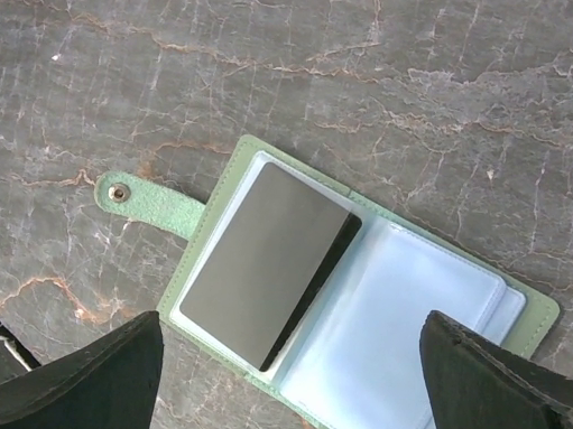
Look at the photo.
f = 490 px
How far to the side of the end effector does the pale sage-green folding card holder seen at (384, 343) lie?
right by 4.0 centimeters

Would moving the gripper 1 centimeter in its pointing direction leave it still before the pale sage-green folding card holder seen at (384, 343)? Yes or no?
yes

